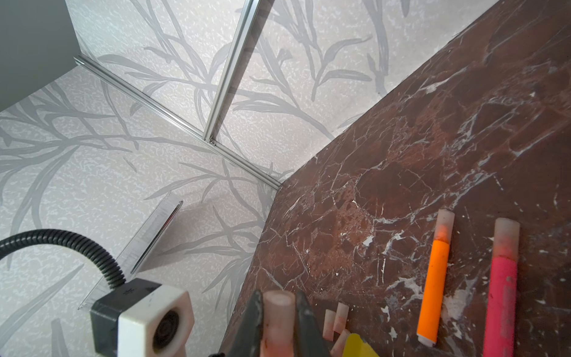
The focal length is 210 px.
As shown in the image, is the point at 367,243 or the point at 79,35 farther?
the point at 79,35

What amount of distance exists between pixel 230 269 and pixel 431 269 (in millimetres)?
716

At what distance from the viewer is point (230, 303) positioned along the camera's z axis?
29.37 inches

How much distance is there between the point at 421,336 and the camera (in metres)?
0.21

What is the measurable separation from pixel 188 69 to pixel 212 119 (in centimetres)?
17.7

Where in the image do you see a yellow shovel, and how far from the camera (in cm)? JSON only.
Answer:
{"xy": [359, 350], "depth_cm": 24.2}

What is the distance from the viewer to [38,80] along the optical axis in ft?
2.22

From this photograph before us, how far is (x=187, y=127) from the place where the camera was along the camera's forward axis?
890mm

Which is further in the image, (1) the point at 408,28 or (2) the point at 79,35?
(2) the point at 79,35

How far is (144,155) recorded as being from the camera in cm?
78.6

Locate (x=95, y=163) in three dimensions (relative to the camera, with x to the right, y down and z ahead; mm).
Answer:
(-672, -50, 693)

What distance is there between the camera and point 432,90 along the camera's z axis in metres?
0.40

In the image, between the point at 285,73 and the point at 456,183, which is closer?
the point at 456,183

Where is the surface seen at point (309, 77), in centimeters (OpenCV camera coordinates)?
(6.6, -27.4, 60.8)

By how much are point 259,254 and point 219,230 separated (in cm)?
20.1

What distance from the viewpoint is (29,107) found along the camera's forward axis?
0.66 meters

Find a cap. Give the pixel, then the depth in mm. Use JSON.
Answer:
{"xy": [277, 329], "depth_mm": 69}

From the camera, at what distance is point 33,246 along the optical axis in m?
0.55

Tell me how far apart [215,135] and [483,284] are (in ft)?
2.98
